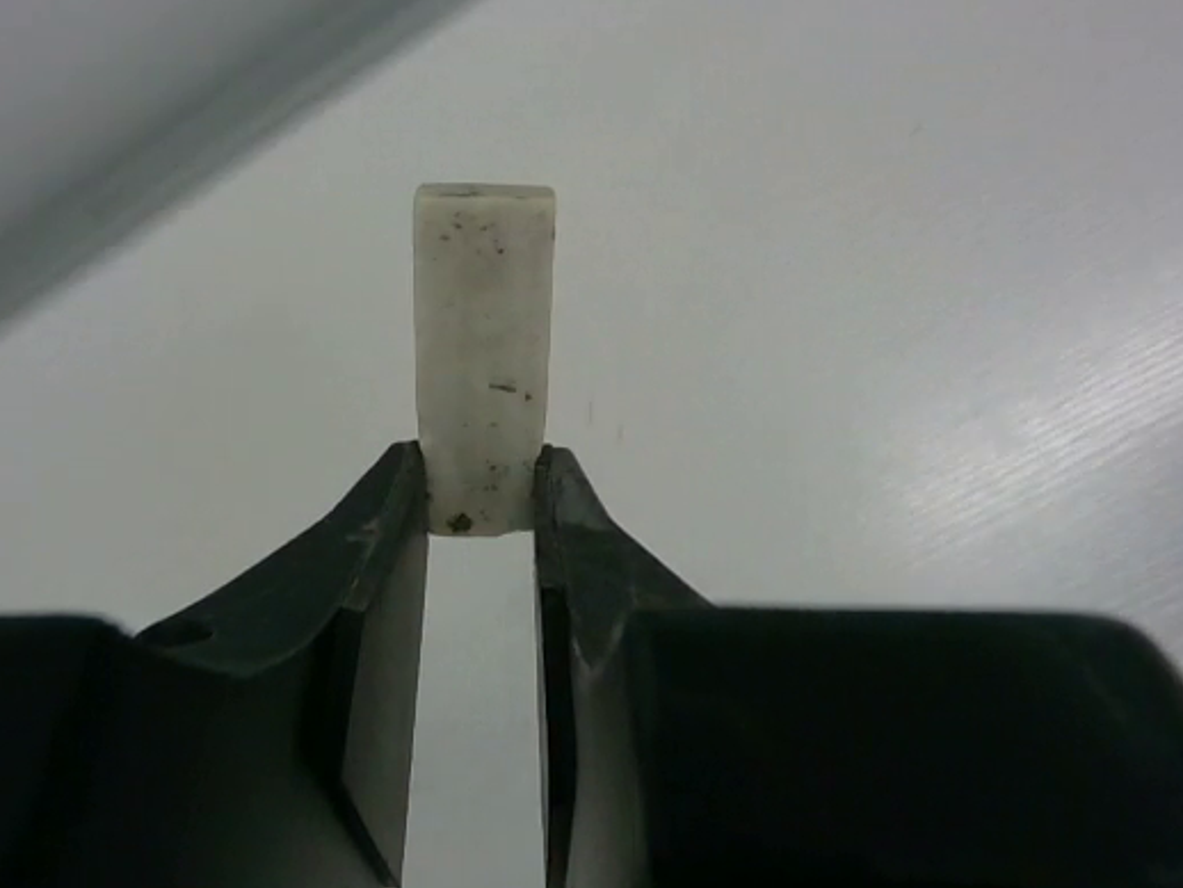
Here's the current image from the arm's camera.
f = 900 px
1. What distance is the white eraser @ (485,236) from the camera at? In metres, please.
0.122
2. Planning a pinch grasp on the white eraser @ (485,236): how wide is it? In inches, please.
0.7
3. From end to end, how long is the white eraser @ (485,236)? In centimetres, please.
5.3
